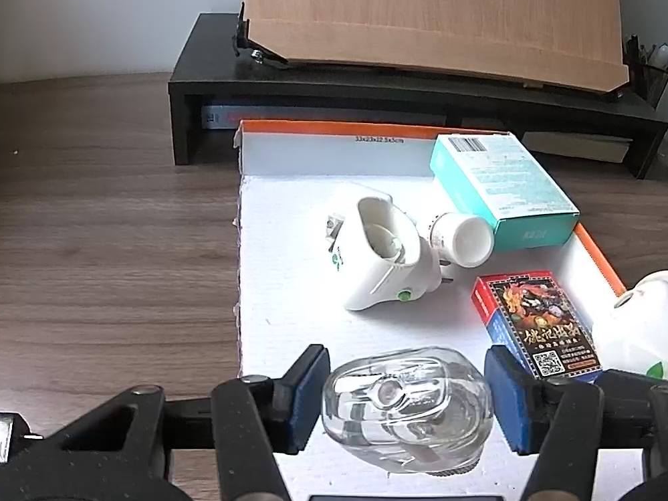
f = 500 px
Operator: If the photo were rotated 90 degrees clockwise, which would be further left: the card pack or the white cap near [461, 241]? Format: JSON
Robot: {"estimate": "the card pack"}
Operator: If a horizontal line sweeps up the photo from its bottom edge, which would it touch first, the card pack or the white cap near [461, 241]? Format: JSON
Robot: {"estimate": "the card pack"}
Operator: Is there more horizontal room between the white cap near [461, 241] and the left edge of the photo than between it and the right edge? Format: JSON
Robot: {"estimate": "yes"}
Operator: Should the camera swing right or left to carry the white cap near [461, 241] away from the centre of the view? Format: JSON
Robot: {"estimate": "left"}
